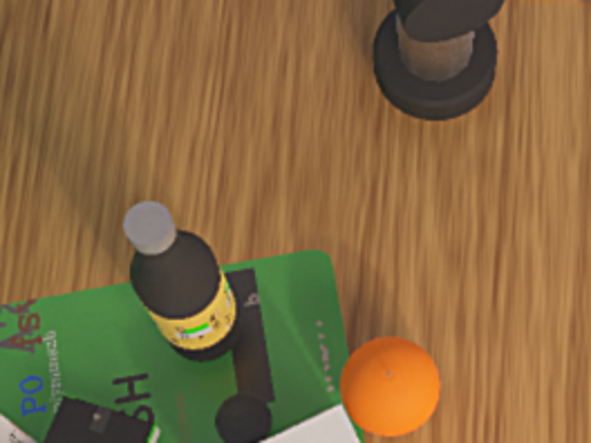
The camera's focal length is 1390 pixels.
Relative to the camera, the spot at (341, 435) sits at a depth of 999 mm.
The distance between the lens and the bottle seen at (182, 285) is 964 mm.
A string stretched from the bottle seen at (182, 285) to the spot at (372, 142) would measure 268 mm.
The spot at (435, 108) appears at a camera distance of 1139 mm.
